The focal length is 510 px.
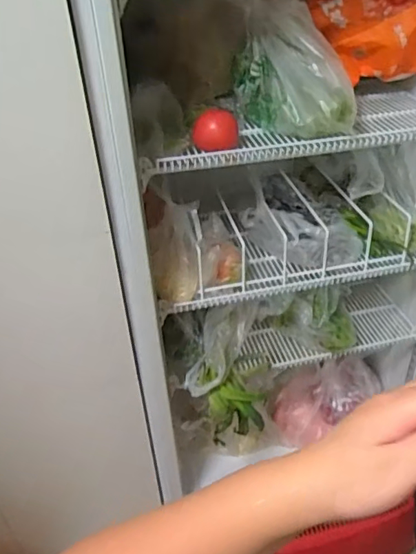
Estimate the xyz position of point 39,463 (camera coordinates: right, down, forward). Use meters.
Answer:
(-0.358, 0.397, 1.099)

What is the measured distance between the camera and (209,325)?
101.0 centimetres

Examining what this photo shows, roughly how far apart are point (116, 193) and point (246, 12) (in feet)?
1.217

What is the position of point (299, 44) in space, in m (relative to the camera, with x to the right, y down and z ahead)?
(0.138, -0.353, 0.760)

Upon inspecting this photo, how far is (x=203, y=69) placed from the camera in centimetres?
82.5

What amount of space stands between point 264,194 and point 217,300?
276 millimetres

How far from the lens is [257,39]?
0.788m

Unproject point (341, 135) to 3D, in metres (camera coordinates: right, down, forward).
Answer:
(0.208, -0.222, 0.784)

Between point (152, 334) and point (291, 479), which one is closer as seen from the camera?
point (291, 479)

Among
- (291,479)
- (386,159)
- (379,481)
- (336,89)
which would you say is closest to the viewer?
(379,481)

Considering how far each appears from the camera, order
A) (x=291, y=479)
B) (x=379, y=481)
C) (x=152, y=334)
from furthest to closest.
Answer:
(x=152, y=334)
(x=291, y=479)
(x=379, y=481)

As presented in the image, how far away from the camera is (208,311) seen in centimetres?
101.3

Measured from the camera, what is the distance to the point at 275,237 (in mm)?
1004

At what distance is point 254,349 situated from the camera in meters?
1.072

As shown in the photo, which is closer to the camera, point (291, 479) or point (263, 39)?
point (291, 479)

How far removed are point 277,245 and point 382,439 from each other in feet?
2.369

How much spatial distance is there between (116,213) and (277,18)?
1.307ft

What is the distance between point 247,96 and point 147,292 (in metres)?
0.357

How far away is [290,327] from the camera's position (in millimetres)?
1089

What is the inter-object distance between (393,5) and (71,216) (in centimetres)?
73.3

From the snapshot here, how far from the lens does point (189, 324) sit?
987 millimetres

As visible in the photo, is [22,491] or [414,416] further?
[22,491]

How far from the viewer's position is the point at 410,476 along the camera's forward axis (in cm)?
28.1
